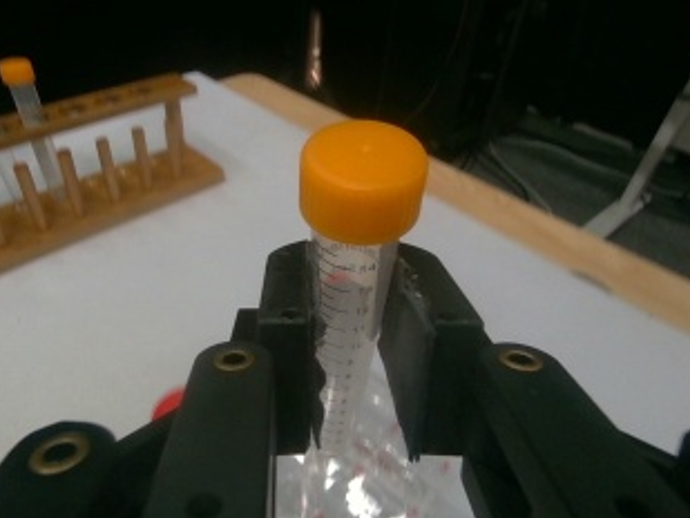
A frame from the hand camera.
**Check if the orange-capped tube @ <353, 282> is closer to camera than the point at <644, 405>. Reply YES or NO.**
YES

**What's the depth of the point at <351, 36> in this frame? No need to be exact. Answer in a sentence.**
Its depth is about 1512mm.

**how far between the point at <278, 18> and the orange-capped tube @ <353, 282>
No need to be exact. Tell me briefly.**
About 1727mm, straight-line.

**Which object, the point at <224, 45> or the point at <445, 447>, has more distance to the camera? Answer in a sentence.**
The point at <224, 45> sits farther back.

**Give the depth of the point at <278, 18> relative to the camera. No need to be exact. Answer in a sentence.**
The camera is 1591mm from the point at <278, 18>.

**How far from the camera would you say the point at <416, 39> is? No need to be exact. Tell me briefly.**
Depth: 1452mm.

